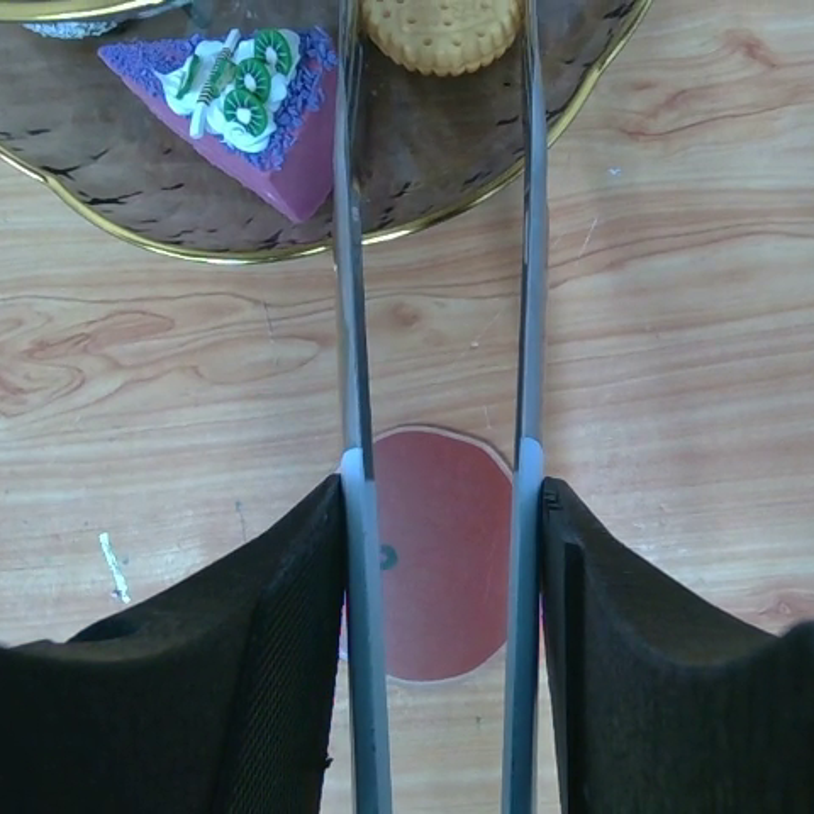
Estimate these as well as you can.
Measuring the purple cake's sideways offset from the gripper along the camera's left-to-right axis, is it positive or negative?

negative

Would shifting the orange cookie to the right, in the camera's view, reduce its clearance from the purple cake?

no

